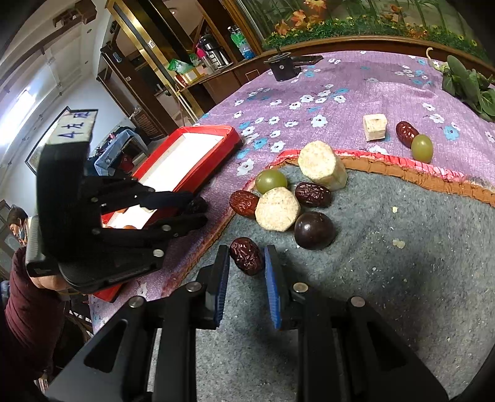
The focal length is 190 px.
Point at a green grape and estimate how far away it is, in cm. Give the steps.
Pixel: (269, 179)
Opposite edges: (255, 184), (284, 176)
Size in pixels = √((284 - 255)² + (184 - 176)²) = 30 px
True size ≈ 2.4 cm
Depth = focal length × true size / size in pixels = 190 × 2.4 / 30 = 15.2 cm
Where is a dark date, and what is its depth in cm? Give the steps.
Pixel: (246, 254)
Opposite edges: (235, 239), (258, 272)
Size in pixels = √((258 - 235)² + (272 - 239)²) = 40 px
True size ≈ 2.5 cm
Depth = focal length × true size / size in pixels = 190 × 2.5 / 40 = 11.9 cm
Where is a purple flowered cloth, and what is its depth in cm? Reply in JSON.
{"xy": [325, 104], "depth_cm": 22.5}
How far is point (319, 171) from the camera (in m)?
0.117
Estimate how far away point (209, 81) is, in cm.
136.0
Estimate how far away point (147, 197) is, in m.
0.171
